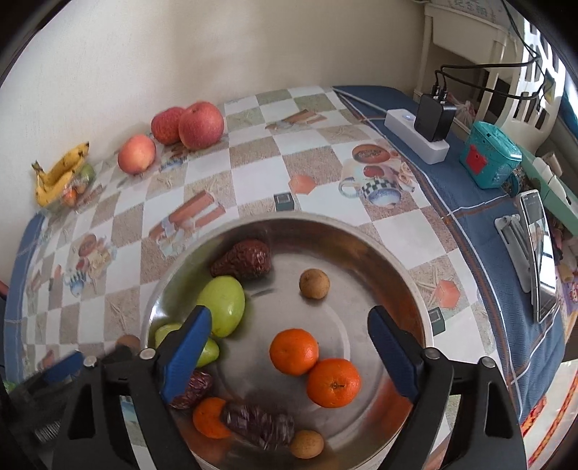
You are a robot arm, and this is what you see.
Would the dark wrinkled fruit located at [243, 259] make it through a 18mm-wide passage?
No.
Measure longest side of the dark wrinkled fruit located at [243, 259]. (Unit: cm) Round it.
6cm.
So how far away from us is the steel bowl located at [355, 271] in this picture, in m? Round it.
0.18m.
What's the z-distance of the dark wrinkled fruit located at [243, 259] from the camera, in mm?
173mm.
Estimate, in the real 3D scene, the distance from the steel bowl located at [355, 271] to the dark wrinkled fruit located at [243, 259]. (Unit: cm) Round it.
9cm.
